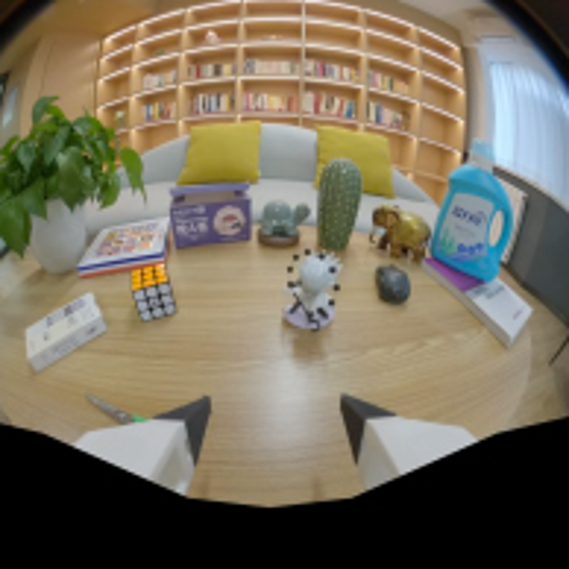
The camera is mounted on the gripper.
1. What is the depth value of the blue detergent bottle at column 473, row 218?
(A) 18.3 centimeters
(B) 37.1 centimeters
(B)
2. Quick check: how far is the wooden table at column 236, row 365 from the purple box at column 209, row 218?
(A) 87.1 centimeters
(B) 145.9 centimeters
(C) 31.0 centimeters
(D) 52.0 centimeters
(C)
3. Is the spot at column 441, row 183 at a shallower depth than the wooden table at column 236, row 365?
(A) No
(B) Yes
(A)
